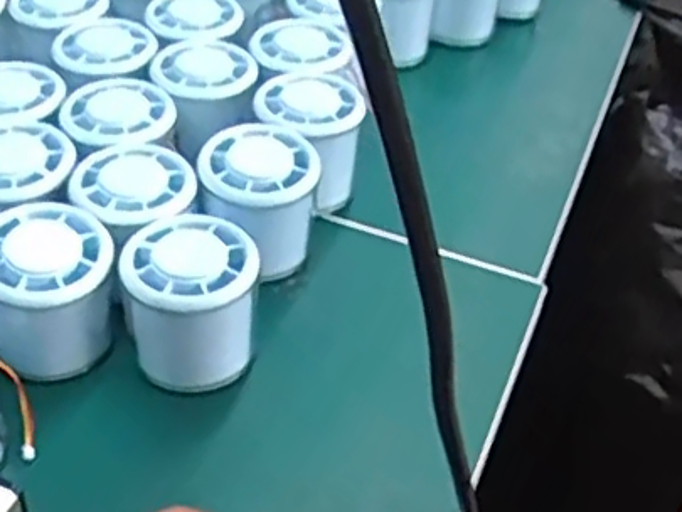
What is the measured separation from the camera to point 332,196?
505mm

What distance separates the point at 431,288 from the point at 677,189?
0.50 metres

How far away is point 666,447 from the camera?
2.551 feet

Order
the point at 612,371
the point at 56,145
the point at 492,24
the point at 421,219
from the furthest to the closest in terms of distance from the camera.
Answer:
the point at 612,371, the point at 492,24, the point at 56,145, the point at 421,219

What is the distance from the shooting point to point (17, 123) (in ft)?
1.49

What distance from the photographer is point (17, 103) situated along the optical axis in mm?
470

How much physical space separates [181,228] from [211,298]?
1.70 inches

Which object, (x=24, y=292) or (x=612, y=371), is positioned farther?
(x=612, y=371)

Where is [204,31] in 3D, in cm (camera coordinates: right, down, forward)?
(-7.8, -12.9, 53.9)

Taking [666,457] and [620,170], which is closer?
[620,170]

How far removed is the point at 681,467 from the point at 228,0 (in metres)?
0.53

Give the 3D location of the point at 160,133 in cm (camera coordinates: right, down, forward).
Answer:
(-8.9, -6.0, 46.3)

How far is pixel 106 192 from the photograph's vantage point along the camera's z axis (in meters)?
0.42

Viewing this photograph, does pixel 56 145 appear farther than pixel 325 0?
No

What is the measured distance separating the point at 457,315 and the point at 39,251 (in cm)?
22.7

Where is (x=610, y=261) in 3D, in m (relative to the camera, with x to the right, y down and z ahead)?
(0.199, 0.004, 0.707)

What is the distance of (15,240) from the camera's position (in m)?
0.39

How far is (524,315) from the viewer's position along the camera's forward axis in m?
0.49

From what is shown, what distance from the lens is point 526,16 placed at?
2.264 ft

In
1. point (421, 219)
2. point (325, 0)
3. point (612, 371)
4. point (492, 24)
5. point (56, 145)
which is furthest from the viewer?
point (612, 371)

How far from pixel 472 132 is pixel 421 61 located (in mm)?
84

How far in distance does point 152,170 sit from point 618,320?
0.43m

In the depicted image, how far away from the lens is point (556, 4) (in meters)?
0.70
